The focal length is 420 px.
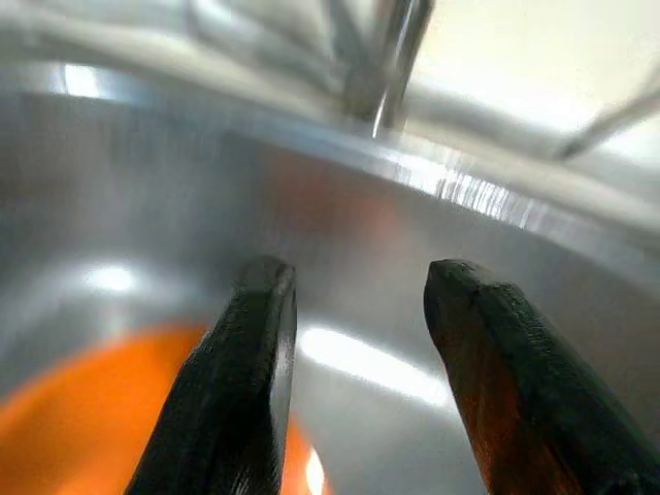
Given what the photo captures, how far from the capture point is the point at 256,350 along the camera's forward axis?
63 millimetres

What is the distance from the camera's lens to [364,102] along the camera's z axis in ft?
0.924

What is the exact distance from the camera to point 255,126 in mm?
265

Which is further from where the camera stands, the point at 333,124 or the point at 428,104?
the point at 428,104

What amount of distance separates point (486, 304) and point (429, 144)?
8.31 inches

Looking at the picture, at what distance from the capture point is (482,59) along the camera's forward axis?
31.7 cm

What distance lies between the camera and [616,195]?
268 millimetres

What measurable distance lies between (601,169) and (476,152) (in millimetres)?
106

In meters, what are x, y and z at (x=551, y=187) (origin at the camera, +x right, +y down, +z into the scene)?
(0.142, -0.035, 0.261)

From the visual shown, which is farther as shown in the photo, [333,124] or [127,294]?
[127,294]

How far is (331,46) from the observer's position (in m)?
0.316

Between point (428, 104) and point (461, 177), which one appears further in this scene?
point (428, 104)

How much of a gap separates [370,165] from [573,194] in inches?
5.20

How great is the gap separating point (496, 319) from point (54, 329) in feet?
1.094

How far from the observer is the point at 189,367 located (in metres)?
0.062

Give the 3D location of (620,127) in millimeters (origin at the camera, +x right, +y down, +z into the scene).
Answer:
(228, -89, 319)

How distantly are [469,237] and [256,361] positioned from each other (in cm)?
23.8

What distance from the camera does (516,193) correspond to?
258 millimetres

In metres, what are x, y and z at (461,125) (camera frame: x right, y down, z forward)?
(0.096, -0.085, 0.300)

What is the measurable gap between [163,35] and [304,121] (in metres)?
0.141

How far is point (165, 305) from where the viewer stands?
0.320 meters
